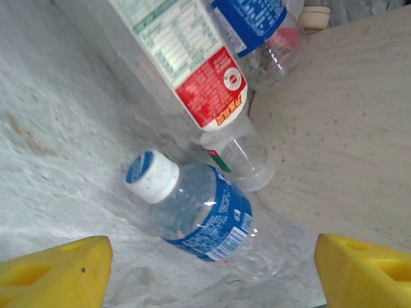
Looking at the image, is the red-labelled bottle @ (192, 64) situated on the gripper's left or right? Left
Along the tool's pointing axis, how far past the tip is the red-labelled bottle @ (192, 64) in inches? 3.0 inches
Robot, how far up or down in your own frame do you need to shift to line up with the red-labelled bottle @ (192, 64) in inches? Up 2.2 inches
